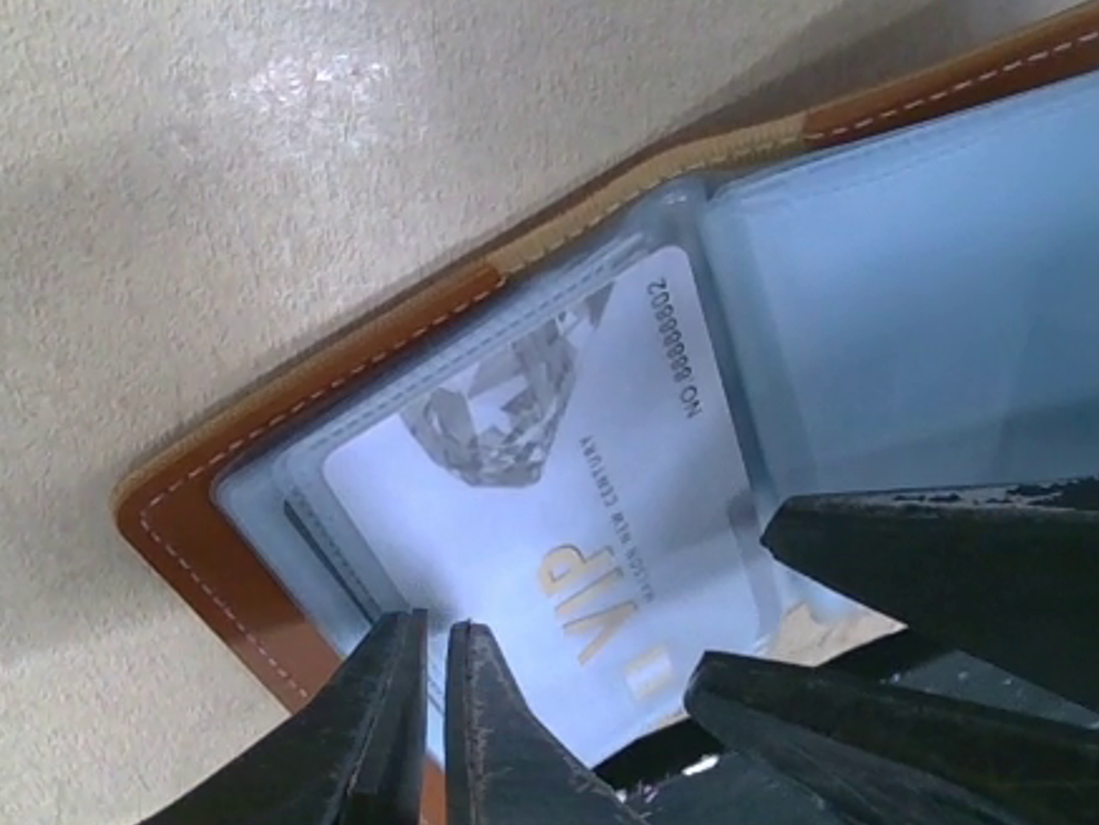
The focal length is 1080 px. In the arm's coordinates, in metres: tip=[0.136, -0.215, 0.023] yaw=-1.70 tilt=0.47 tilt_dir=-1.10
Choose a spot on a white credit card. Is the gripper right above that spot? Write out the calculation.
White credit card: at (541, 491)
Where the gripper would land: (393, 560)
Offset right in the picture ≈ 0.017 m
Offset up in the picture ≈ 0.017 m
Picture right, in the arm's axes = (cos(yaw), sin(yaw)) = (cos(-1.70), sin(-1.70)) = (-0.129, -0.992)
Picture up, in the arm's axes = (-sin(yaw), cos(yaw)) = (0.992, -0.129)
Move = offset right × picture right + offset up × picture up = 0.017 × (-0.129, -0.992) + 0.017 × (0.992, -0.129) = (0.015, -0.019) m
Goal = tip + move = (0.136, -0.215) + (0.015, -0.019) = (0.151, -0.234) m
Distance to move = √(0.015² + (-0.019)²) = 0.024 m
Lined up (within 0.02 m)? 0.024 ≥ 0.02, so no
